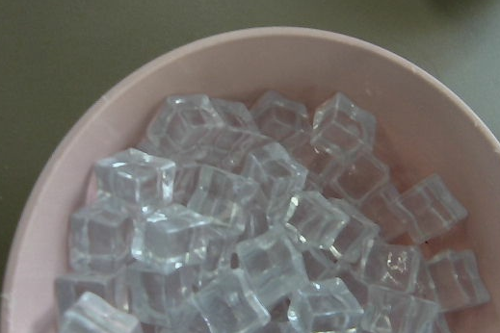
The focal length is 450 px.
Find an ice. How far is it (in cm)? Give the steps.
Location: (324, 313)
Endpoints: (289, 317), (362, 309)
Size in the image = sqrt((362 - 289)^2 + (317 - 309)^2) = 73 px
Real size: about 3.1 cm
Depth = focal length * real size / size in the image = 450 * 3.1 / 73 = 19.1 cm
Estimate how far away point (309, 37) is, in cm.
17.8
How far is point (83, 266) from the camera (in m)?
0.17
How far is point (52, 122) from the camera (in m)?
0.24
